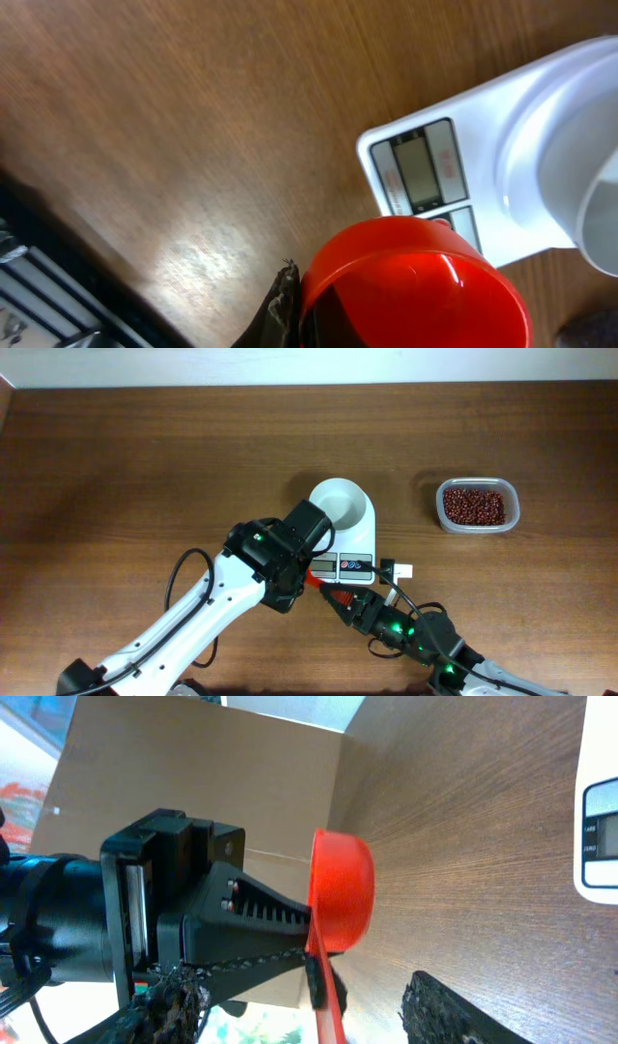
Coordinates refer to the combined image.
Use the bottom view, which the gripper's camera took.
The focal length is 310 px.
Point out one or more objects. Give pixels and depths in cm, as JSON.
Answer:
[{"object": "red scoop", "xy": [344, 893], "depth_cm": 13.8}]

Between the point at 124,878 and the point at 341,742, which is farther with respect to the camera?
the point at 341,742

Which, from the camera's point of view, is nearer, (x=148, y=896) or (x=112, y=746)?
(x=148, y=896)

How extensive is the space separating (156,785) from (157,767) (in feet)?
0.16

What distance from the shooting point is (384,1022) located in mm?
382

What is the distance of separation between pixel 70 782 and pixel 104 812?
0.401 feet

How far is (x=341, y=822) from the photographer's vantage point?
772 millimetres

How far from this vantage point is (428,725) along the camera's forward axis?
1.373 feet

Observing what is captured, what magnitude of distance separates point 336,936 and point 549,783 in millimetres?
198

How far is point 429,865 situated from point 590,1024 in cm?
20.2

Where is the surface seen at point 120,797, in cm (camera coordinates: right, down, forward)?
(-50.6, -19.7, 84.6)

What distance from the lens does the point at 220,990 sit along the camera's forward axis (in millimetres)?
137

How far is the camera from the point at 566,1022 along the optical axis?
179mm

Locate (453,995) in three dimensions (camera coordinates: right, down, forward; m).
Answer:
(0.035, 0.030, 0.075)

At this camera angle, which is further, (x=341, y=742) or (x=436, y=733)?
(x=341, y=742)

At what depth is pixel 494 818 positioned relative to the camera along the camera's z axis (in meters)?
0.27

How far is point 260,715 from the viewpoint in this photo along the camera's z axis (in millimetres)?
930

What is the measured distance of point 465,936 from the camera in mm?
272
